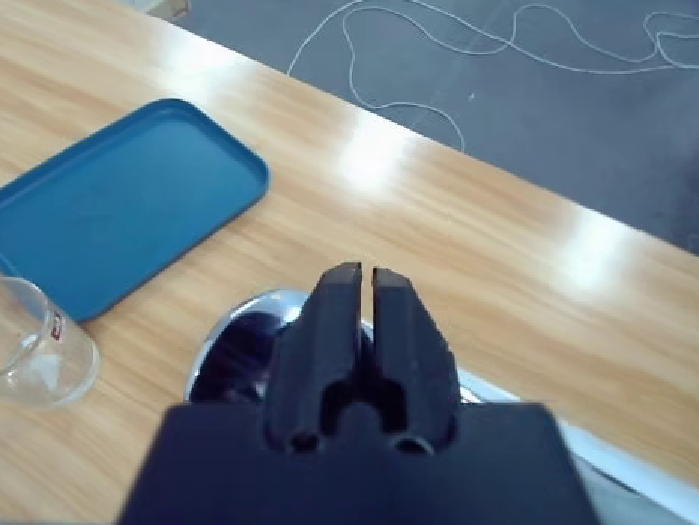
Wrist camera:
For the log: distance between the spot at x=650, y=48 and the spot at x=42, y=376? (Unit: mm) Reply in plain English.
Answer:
roughly 2437 millimetres
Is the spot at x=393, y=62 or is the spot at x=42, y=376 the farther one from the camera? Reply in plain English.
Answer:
The spot at x=393, y=62 sits farther back.
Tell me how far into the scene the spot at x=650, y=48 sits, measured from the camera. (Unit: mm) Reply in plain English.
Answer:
1945 millimetres or so.
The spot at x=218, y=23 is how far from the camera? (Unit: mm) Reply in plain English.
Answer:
It's 1837 millimetres away.
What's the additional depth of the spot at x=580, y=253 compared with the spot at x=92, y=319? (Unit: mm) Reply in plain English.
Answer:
Something like 62 millimetres.
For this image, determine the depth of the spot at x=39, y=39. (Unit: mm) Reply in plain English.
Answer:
Its depth is about 547 millimetres.
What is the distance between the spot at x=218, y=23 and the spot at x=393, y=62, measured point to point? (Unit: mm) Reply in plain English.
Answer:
That's roughly 697 millimetres.
